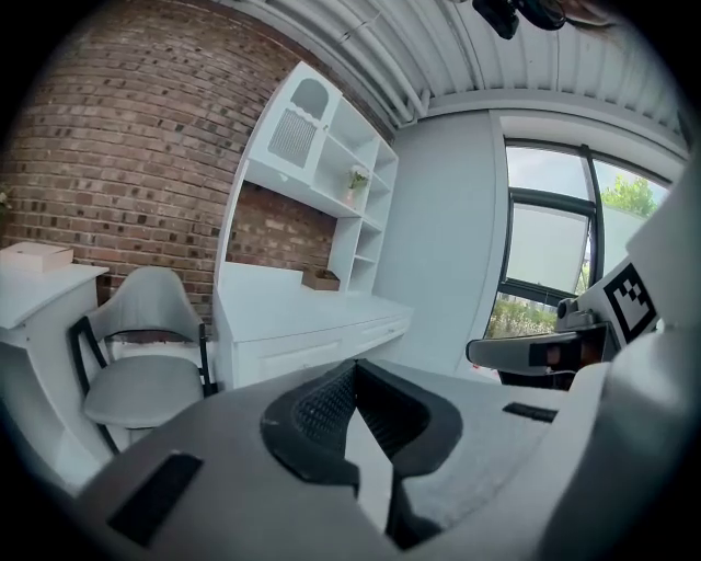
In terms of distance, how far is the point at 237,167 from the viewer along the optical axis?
2.240 feet

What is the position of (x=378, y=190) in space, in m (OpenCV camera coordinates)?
(0.217, -0.726, 1.246)

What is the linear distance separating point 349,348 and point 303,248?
0.78 m

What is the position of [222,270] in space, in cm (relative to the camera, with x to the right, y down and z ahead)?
(-48.7, -3.4, 53.5)

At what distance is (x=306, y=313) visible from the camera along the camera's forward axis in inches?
21.82

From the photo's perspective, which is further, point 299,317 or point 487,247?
point 487,247

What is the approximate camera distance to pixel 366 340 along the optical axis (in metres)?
0.69

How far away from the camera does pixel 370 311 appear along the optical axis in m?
0.79

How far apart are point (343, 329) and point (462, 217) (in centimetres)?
125.6

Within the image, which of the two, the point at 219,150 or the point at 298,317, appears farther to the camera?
the point at 219,150

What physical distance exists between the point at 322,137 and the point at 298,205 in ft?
1.49

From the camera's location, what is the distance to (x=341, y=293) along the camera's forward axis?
1.06 meters

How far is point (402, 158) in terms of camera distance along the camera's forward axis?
1.46 metres

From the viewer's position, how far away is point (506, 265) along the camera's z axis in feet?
3.62

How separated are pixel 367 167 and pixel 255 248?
87.8 cm

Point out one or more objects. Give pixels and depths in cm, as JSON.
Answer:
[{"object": "desk", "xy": [306, 328], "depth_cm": 44.8}]

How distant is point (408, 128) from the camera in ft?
4.70

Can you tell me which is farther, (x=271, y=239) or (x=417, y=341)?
(x=417, y=341)
